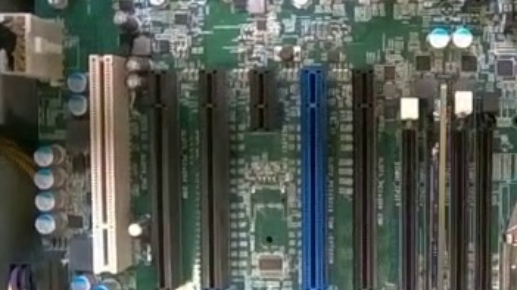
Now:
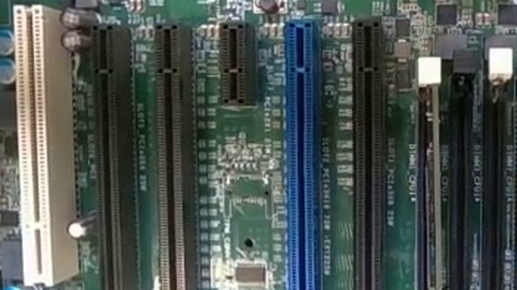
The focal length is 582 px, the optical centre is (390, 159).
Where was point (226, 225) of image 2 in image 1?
[251, 226]
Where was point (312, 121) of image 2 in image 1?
[322, 144]
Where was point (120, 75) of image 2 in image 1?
[170, 108]
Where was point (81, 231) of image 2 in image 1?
[139, 231]
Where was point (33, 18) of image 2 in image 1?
[104, 65]
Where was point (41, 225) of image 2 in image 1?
[108, 226]
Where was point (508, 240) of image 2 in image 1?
[470, 235]
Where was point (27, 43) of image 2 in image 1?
[99, 84]
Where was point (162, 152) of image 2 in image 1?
[203, 168]
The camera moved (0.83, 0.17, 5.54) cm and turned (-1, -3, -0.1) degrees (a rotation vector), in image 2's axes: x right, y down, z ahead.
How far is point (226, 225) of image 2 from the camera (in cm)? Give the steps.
Match in image 1: (251, 226)
Lens distortion: small
With the camera's turn undone = (251, 226) rotated by (1, 3, 0.1) degrees = (283, 215)
Shift in x = 283 - 226 = 57 px
Pixels from centre = 283 - 390 = -107 px
Depth = (focal length * move right - pixels from centre * move ahead) / shift = (582 * 0.83 - (-107) * 5.54) / 57 = (483.06 - (-592.78)) / 57 = 1075.84 / 57 = 18.9 cm
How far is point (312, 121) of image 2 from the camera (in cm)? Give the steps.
Match in image 1: (322, 144)
Lens distortion: small
With the camera's turn undone = (322, 144) rotated by (1, 3, 0.1) degrees = (353, 134)
Shift in x = 353 - 312 = 41 px
Pixels from centre = 353 - 390 = -37 px
Depth = (focal length * move right - pixels from centre * move ahead) / shift = (582 * 0.83 - (-37) * 5.54) / 41 = (483.06 - (-204.98)) / 41 = 688.04 / 41 = 16.8 cm
